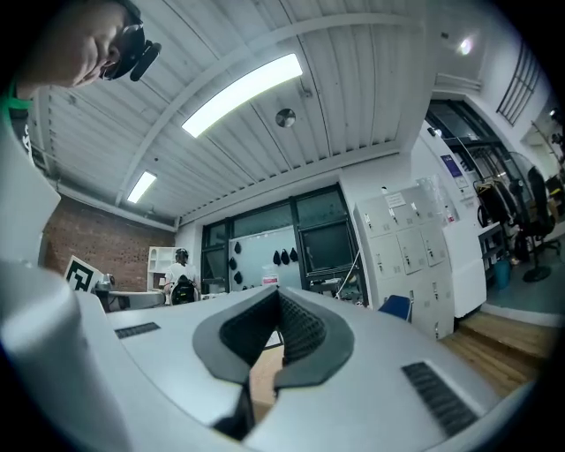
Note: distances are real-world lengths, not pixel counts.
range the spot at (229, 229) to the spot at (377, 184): 3.20 metres
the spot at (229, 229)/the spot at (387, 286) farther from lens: the spot at (229, 229)
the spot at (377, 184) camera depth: 1.76 metres
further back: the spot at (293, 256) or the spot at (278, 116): the spot at (293, 256)
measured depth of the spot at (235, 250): 2.93 metres
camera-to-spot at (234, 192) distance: 2.86 metres
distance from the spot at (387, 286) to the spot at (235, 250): 2.81 metres
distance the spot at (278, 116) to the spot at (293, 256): 2.05 metres
